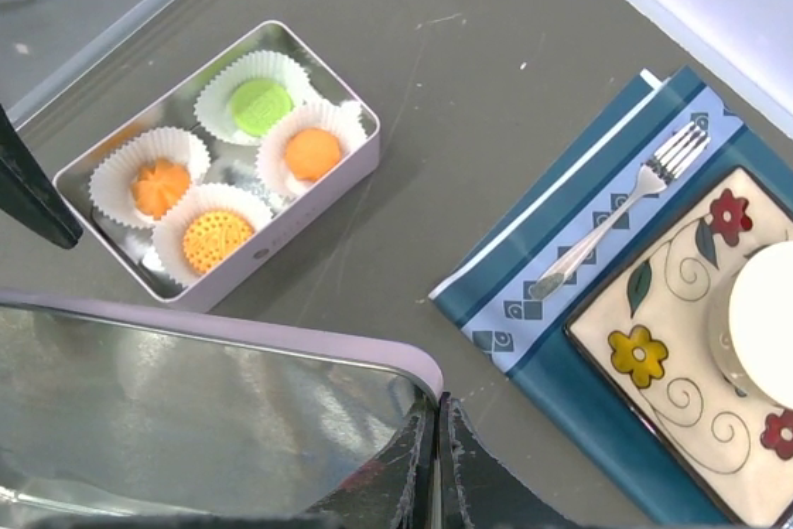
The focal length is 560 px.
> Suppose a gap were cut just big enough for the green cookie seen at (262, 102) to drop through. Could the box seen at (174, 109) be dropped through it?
no
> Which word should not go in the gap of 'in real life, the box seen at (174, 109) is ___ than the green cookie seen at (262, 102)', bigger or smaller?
smaller
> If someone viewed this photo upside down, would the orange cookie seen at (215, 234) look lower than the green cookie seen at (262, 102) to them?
no
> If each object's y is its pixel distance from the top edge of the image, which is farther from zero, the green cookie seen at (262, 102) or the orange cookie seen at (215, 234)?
the orange cookie
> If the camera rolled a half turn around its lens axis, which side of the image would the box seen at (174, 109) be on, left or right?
right
